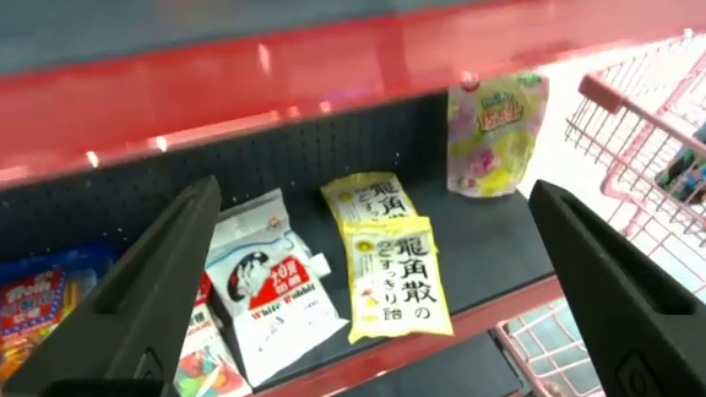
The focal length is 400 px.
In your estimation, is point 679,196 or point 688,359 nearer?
point 688,359

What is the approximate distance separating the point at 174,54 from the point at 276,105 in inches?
1.93

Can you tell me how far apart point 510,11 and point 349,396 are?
31.34 inches

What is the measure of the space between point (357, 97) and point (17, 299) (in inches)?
21.64

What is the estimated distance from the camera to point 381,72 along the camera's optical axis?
0.210 m

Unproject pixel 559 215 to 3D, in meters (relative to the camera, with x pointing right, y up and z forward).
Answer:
(0.057, -0.005, 0.111)

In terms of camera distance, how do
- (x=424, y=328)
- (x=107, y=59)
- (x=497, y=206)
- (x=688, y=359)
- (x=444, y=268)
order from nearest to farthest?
(x=688, y=359) → (x=107, y=59) → (x=424, y=328) → (x=444, y=268) → (x=497, y=206)

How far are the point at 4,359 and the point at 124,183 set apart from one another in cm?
24.3

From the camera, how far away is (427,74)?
218mm

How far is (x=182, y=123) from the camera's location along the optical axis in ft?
0.604

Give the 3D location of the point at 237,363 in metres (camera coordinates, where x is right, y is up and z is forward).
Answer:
(-0.141, -0.202, 0.482)

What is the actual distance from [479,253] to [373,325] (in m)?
0.215

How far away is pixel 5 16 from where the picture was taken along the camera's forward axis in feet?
0.636

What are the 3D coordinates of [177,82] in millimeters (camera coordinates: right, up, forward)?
(-78, 52, 180)

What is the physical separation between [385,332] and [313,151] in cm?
29.7

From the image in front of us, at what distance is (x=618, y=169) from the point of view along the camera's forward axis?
1.903ft

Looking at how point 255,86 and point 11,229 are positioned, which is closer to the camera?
point 255,86

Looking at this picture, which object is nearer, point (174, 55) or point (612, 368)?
point (612, 368)

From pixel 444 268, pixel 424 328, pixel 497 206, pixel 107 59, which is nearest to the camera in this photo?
pixel 107 59

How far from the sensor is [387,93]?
21.1cm

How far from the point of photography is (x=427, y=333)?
524 mm

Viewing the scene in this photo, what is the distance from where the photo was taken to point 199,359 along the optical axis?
0.464 metres

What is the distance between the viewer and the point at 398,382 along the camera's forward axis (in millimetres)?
849
